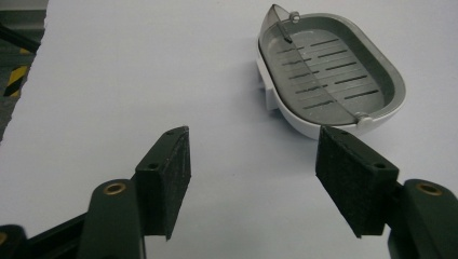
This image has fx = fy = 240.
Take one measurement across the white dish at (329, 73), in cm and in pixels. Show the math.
Actual span ≈ 10.3 cm
Edges: (258, 65), (405, 90)
Span in the image = sqrt((405 - 258)^2 + (90 - 65)^2) = 149 px
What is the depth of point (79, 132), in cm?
17.2
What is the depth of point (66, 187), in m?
0.148
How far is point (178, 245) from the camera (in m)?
0.135
